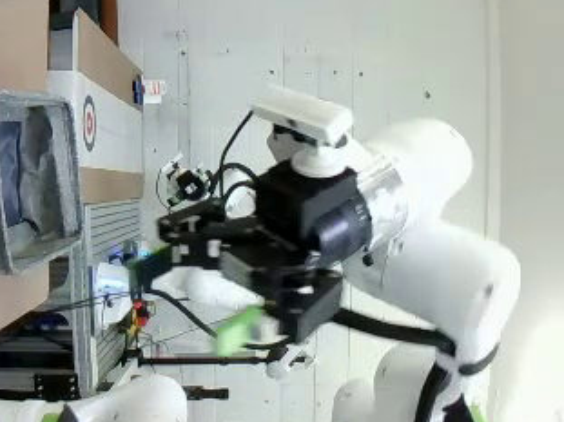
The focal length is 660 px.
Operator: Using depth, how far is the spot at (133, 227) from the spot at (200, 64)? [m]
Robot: 1.20
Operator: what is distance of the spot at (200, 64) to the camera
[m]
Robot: 3.65
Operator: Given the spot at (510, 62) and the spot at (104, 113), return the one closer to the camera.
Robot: spot at (104, 113)
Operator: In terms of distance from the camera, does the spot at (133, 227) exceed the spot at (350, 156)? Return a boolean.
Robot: True
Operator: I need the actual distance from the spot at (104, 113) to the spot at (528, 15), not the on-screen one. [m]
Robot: 2.30
